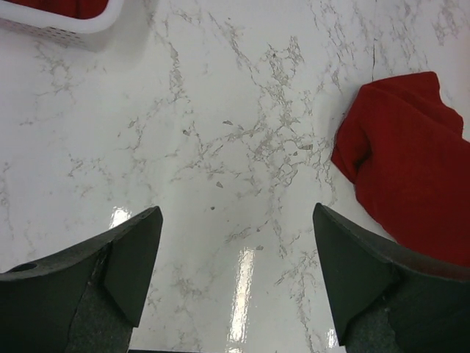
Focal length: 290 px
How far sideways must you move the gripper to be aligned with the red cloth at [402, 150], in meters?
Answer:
right 0.226 m
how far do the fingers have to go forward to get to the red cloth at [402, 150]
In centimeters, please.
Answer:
approx. 19.8 cm
